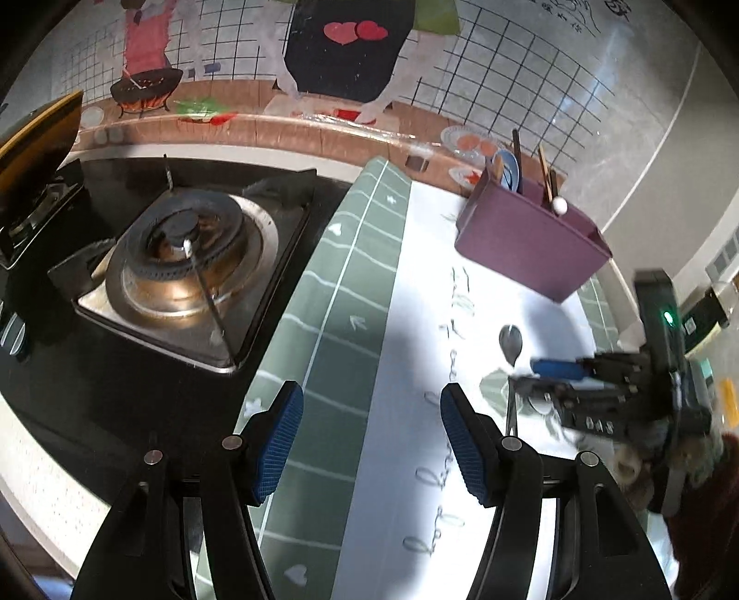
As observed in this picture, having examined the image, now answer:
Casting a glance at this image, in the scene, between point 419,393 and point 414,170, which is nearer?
point 419,393

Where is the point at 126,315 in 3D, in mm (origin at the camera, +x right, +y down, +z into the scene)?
(-201, 3, 170)

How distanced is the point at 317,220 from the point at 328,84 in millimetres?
230

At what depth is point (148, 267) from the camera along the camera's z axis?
0.174 meters

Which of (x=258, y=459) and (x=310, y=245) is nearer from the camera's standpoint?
(x=258, y=459)

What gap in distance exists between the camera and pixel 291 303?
20.7 cm

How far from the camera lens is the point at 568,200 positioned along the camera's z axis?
0.387m

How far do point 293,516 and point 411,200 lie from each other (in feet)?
1.227

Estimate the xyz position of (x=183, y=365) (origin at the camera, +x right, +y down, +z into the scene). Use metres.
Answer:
(-0.133, 0.038, 0.167)

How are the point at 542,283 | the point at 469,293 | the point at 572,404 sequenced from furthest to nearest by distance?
the point at 542,283
the point at 469,293
the point at 572,404

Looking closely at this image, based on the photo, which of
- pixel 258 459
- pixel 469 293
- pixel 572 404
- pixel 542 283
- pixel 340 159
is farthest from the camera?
pixel 340 159

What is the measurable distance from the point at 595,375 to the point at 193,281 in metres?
0.354

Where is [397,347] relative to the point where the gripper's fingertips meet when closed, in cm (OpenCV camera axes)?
(2.2, -0.6, 9.8)

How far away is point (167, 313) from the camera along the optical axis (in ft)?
0.604

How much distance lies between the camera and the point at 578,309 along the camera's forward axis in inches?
13.35

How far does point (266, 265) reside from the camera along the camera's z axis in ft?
0.759

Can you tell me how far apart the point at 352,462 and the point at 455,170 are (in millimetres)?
411

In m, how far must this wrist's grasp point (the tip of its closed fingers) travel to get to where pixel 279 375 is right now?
0.072

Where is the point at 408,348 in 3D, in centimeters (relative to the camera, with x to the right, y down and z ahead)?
(3.1, 3.0, 23.1)

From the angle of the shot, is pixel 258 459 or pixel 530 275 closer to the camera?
pixel 258 459

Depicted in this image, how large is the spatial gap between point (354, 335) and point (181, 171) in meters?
0.344

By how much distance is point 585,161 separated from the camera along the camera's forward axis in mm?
321

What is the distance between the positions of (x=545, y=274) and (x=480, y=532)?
291 millimetres

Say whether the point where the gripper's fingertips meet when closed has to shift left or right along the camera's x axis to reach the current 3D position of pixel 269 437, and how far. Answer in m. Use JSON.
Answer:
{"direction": "left", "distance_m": 0.031}

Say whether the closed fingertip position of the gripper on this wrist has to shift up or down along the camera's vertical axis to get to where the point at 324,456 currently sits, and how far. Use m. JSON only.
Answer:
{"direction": "down", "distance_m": 0.056}

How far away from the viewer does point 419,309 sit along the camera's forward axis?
25.8 centimetres

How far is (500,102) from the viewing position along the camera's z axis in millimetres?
293
